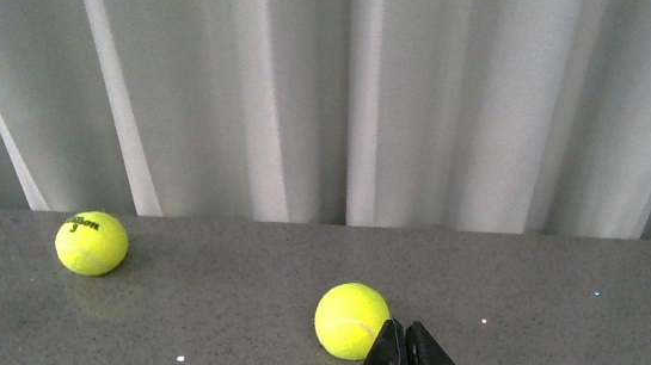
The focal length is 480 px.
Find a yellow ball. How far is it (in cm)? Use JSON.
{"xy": [92, 240], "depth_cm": 49.0}
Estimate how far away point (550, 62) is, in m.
0.501
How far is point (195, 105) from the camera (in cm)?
57.3
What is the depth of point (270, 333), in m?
0.461
